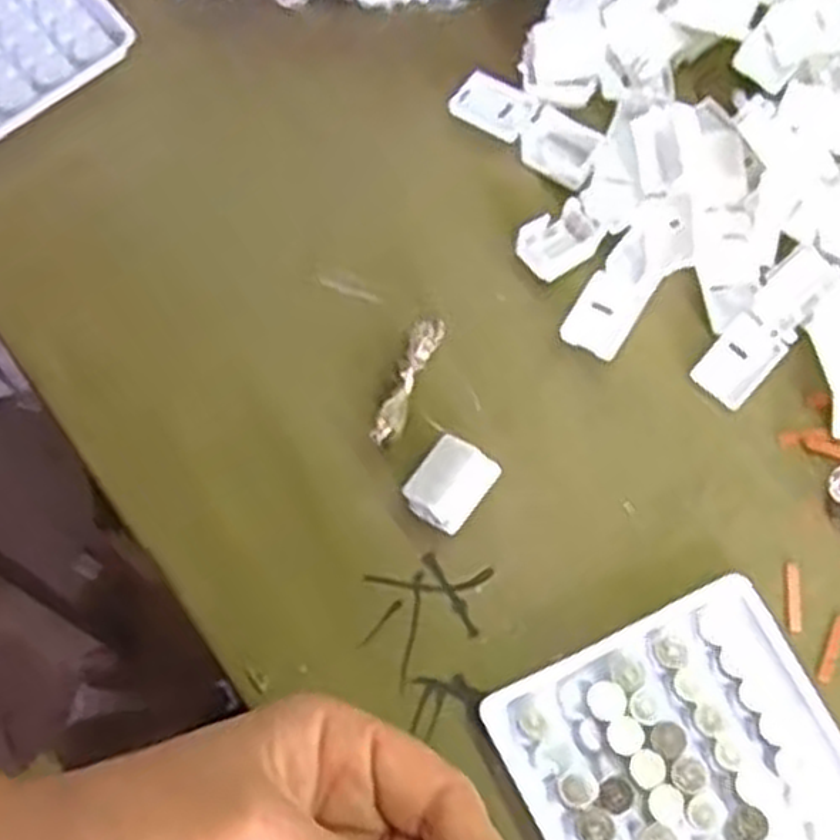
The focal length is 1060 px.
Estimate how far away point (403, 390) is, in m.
0.340
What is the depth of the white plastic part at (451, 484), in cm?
33.6
